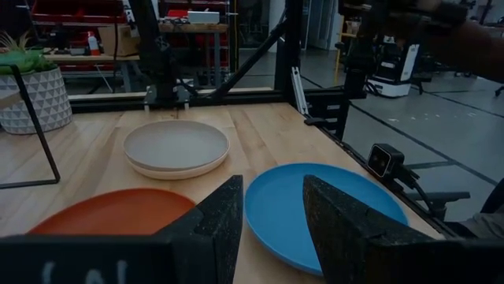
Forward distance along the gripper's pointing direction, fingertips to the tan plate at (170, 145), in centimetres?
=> 38.8 centimeters
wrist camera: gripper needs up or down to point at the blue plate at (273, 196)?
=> Down
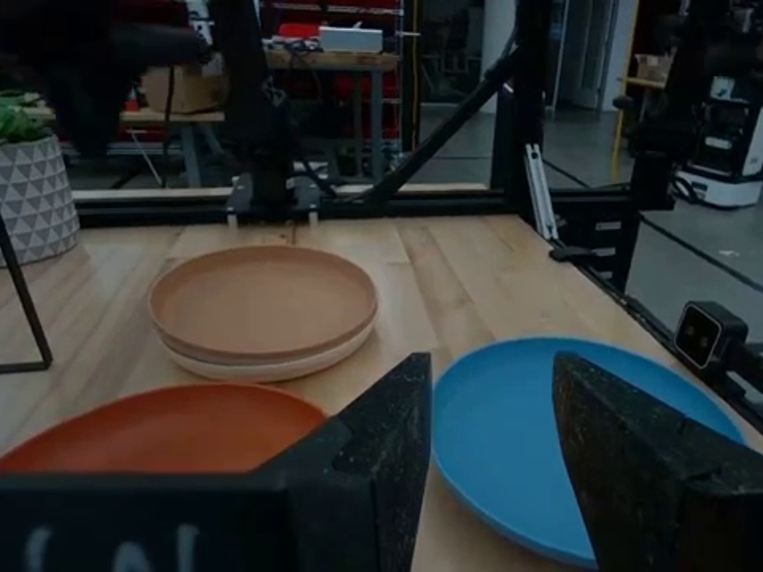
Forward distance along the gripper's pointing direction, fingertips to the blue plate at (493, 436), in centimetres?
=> 19.2 centimeters
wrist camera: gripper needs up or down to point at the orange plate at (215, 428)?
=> Down
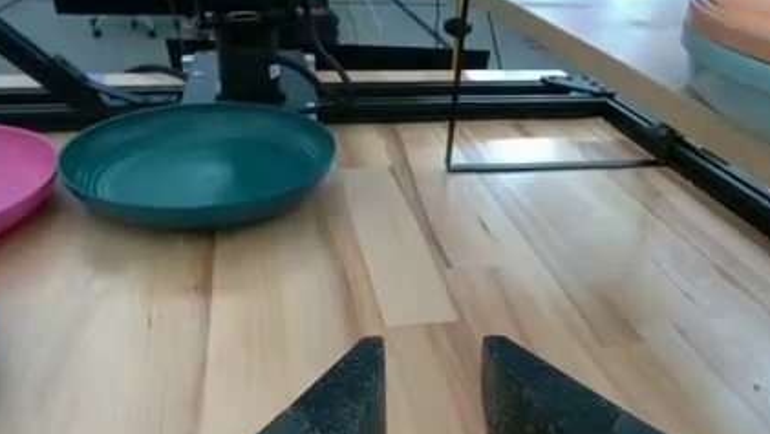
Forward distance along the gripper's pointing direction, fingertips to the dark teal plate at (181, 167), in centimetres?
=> 36.3 centimeters
